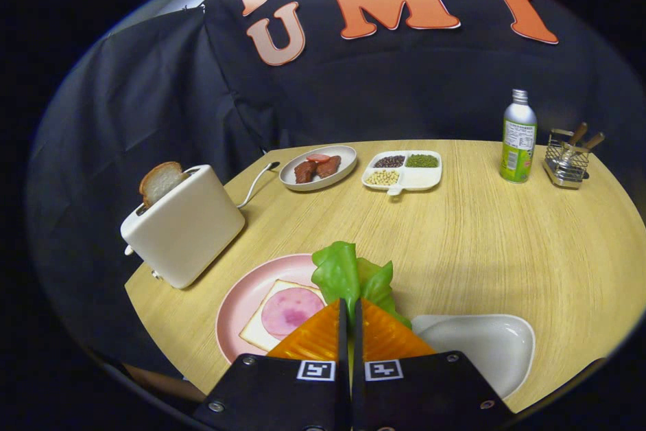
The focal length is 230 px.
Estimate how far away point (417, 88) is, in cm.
54.0
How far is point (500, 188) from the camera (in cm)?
32.9
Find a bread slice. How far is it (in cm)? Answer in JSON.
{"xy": [255, 335], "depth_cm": 18.3}
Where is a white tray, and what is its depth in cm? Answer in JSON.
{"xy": [417, 178], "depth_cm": 39.2}
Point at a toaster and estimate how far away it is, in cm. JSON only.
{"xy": [179, 232], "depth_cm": 28.4}
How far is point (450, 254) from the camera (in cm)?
26.6
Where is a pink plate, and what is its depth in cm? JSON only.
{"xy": [292, 268], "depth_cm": 28.7}
